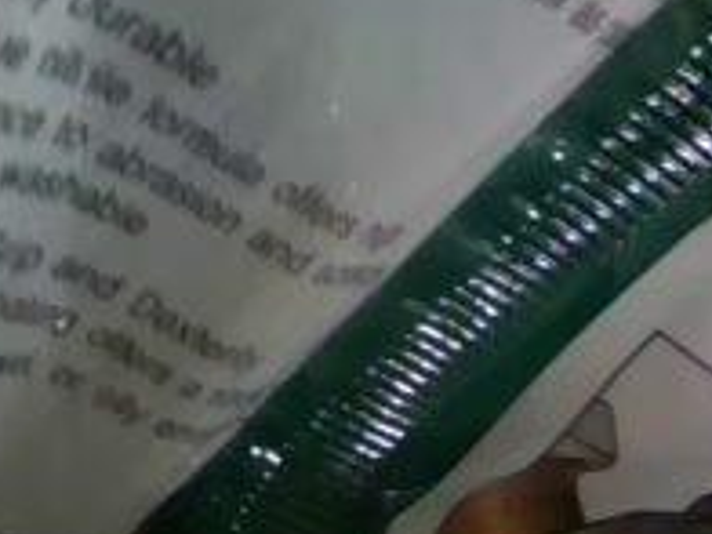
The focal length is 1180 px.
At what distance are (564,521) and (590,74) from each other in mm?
49

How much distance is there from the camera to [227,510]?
104mm

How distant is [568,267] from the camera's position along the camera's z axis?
0.11 meters

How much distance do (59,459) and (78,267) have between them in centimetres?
1.8

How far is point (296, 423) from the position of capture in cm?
10.3

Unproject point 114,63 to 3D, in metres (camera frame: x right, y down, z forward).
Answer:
(-0.016, -0.014, 0.077)

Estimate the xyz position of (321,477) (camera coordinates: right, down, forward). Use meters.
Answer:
(-0.004, 0.019, 0.108)

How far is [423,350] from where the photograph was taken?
0.346 ft

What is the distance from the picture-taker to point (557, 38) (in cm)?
9.6

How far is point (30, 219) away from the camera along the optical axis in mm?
80

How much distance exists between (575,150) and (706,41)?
0.01m

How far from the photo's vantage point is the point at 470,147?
0.10 m

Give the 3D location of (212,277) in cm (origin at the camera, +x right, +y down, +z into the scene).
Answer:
(-1.1, 0.1, 9.0)

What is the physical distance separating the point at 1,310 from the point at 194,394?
0.063ft

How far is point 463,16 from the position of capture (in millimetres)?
90

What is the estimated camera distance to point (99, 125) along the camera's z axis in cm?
7.9

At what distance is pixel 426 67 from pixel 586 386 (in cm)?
4.4
